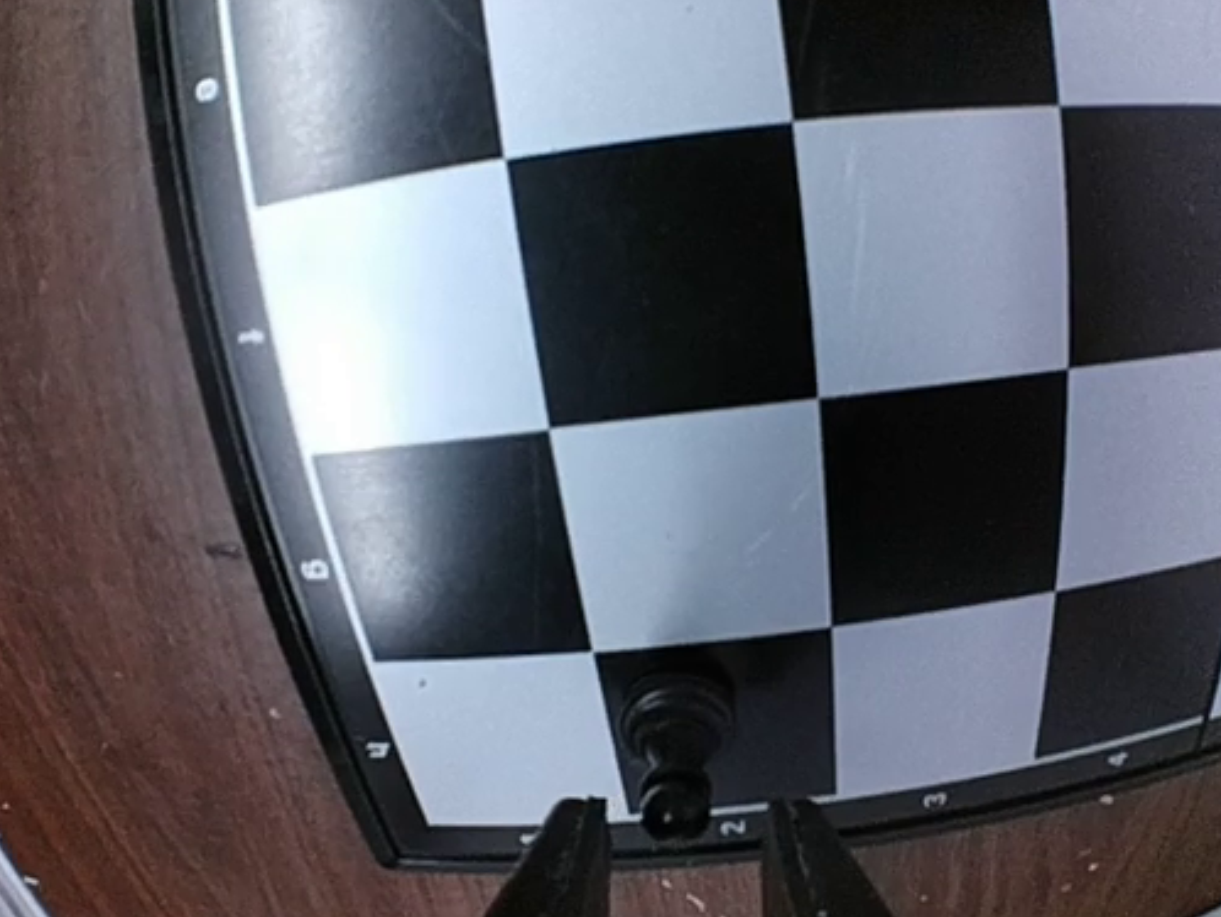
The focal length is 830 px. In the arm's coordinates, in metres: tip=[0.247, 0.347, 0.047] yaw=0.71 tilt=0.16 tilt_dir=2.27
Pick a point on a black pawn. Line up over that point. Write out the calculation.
Black pawn: at (677, 719)
Spot straight below the gripper: (685, 841)
Offset right in the image ≈ -0.001 m
Offset up in the image ≈ 0.010 m
Image right, in the arm's axes = (cos(yaw), sin(yaw)) = (cos(0.71), sin(0.71)) = (0.758, 0.652)
Image up, in the arm's axes = (-sin(yaw), cos(yaw)) = (-0.652, 0.758)
Move = offset right × image right + offset up × image up = -0.001 × (0.758, 0.652) + 0.010 × (-0.652, 0.758) = (-0.007, 0.007) m
Target = tip + move = (0.247, 0.347) + (-0.007, 0.007) = (0.240, 0.354) m
Length of the move = √((-0.007)² + 0.007²) = 0.010 m
Lined up to begin with (within 0.02 m)? 0.010 < 0.02, so yes
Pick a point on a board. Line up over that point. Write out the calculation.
Board: at (847, 261)
Spot straight below the gripper: (685, 841)
Offset right in the image ≈ 0.019 m
Offset up in the image ≈ 0.067 m
Image right, in the arm's axes = (cos(yaw), sin(yaw)) = (cos(0.71), sin(0.71)) = (0.758, 0.652)
Image up, in the arm's axes = (-sin(yaw), cos(yaw)) = (-0.652, 0.758)
Move = offset right × image right + offset up × image up = 0.019 × (0.758, 0.652) + 0.067 × (-0.652, 0.758) = (-0.029, 0.063) m
Target = tip + move = (0.247, 0.347) + (-0.029, 0.063) = (0.218, 0.410) m
Length of the move = √((-0.029)² + 0.063²) = 0.069 m
Lined up to begin with (within 0.02 m)? 0.069 ≥ 0.02, so no
